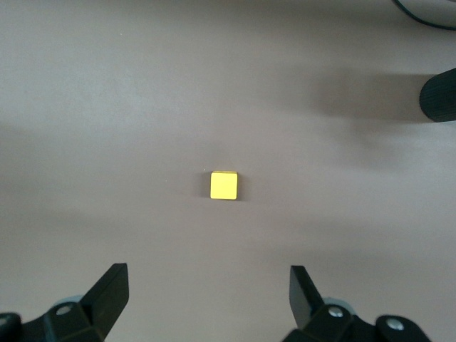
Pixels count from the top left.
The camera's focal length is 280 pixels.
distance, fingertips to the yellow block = 36.6 cm.
